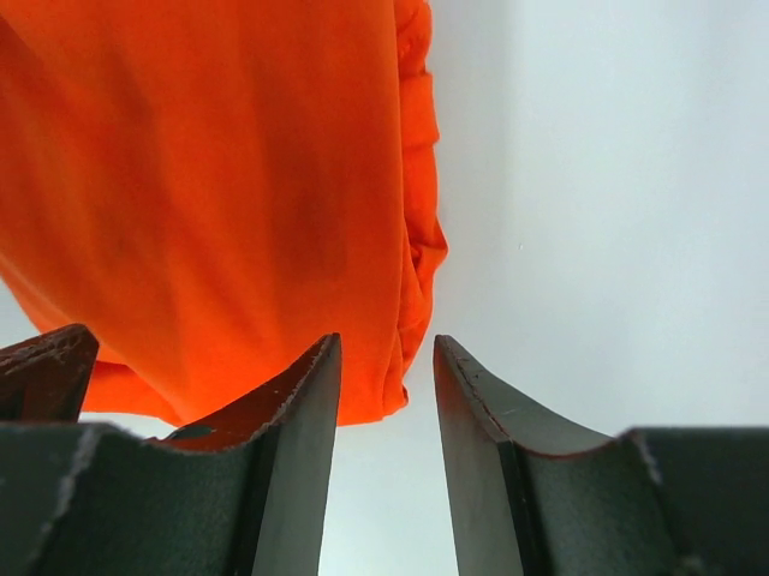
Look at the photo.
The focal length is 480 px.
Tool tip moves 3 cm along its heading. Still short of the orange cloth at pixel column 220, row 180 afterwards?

Yes

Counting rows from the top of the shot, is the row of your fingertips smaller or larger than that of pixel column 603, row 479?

Smaller

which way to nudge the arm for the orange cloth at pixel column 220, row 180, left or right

Left

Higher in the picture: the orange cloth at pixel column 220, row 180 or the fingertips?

The orange cloth at pixel column 220, row 180

